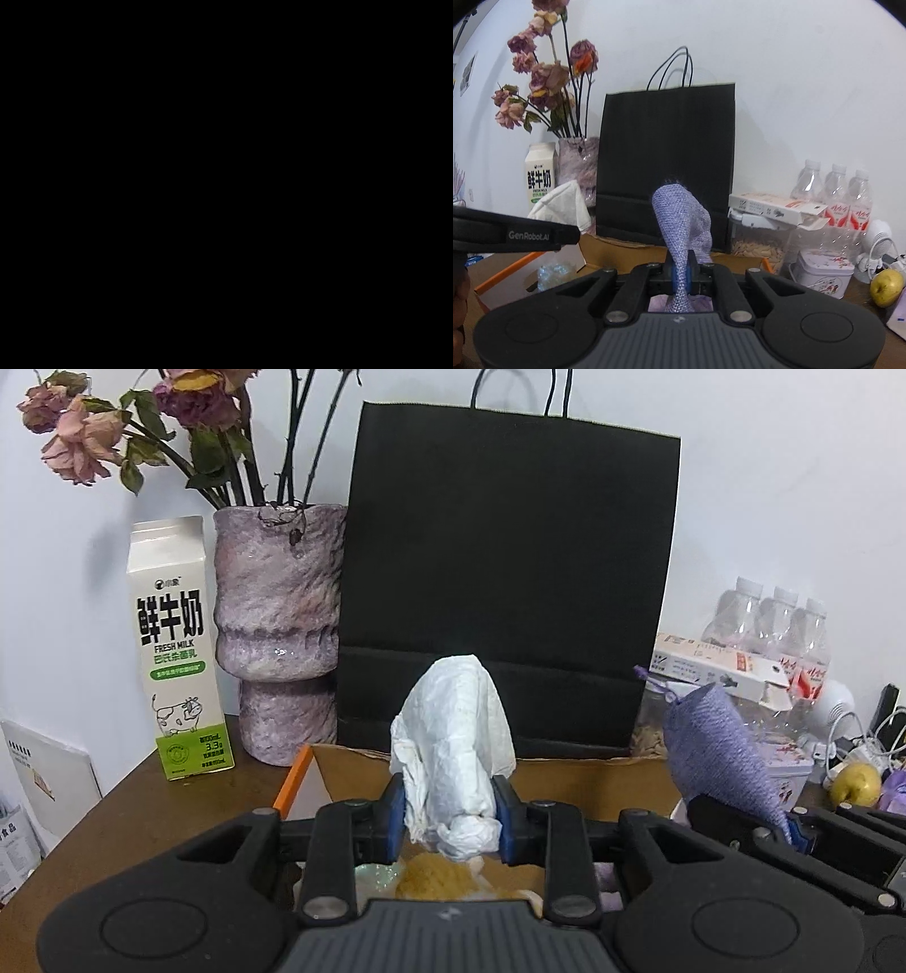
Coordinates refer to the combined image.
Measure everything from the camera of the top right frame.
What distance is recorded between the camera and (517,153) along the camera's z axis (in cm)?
62.4

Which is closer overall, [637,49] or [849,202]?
[849,202]

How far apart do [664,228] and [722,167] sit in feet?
0.674

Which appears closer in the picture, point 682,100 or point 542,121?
point 682,100

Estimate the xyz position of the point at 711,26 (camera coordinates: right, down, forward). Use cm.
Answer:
(7.2, -41.2, 35.2)

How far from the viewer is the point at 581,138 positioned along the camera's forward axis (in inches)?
14.66

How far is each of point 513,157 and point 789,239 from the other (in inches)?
37.33

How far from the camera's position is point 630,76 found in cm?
43.7

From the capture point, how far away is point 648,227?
373 millimetres

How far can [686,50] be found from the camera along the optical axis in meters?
0.380

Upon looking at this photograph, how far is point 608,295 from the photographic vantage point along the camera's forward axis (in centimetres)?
7.4

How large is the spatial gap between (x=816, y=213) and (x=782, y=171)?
16.0 cm

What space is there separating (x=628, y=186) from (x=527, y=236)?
0.266m

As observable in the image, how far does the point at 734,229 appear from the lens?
0.341 meters

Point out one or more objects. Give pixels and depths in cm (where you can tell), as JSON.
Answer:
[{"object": "white carton", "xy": [770, 209], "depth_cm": 29.6}, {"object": "purple mesh pouch", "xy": [684, 221]}, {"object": "seed jar", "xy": [757, 251]}, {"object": "tin", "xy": [824, 273], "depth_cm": 26.9}, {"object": "yellow fruit", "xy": [886, 286]}, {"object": "box", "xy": [611, 250], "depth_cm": 33.9}]

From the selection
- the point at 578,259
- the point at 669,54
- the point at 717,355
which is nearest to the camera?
the point at 717,355

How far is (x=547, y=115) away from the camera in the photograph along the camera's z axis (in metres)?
0.395

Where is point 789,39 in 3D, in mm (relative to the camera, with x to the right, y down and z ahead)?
(241, -364, 309)
